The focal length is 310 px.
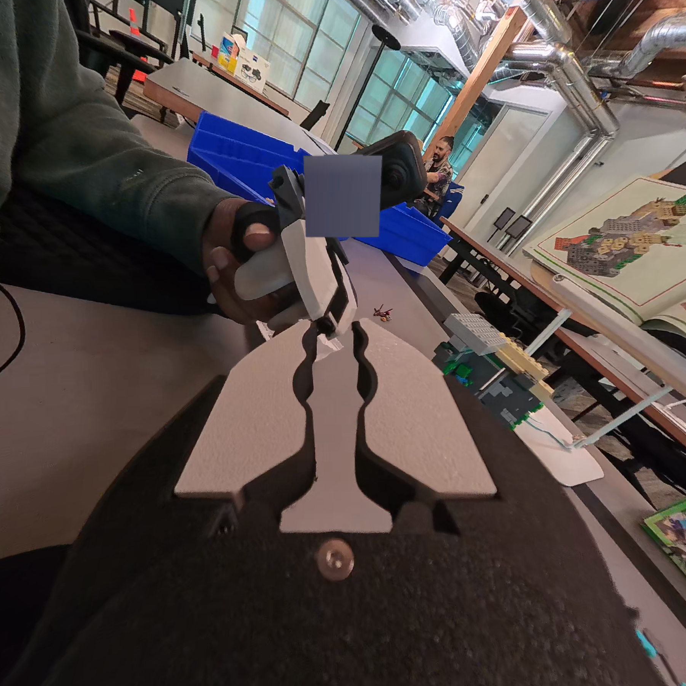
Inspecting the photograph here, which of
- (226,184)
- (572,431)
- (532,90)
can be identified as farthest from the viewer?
(532,90)

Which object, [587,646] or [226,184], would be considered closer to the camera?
[587,646]

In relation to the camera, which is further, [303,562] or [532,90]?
[532,90]

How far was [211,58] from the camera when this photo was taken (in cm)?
228.1

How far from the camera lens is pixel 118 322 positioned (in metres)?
0.22

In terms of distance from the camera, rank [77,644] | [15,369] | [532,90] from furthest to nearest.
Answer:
[532,90] → [15,369] → [77,644]

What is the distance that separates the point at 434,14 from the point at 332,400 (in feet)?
21.14

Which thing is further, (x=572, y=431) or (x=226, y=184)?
(x=572, y=431)

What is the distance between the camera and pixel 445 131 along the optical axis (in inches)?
164.85

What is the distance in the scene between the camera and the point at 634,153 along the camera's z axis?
4.03 meters

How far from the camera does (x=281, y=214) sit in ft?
0.56

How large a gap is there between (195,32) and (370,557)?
6.89 meters

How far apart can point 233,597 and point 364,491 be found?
0.04m

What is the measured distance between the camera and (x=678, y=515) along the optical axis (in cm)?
36.7

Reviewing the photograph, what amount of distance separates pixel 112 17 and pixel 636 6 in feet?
20.14

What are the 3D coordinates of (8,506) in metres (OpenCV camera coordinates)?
(-0.141, 0.068, 0.125)

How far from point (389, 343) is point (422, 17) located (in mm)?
7056

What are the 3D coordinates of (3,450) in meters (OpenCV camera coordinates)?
(-0.156, 0.049, 0.137)

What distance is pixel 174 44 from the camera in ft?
6.98

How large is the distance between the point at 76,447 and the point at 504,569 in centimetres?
19.2

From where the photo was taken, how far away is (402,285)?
25.50 inches

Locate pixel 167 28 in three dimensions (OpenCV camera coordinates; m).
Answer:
(-2.512, -4.479, 4.314)

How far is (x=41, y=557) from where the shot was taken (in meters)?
0.11
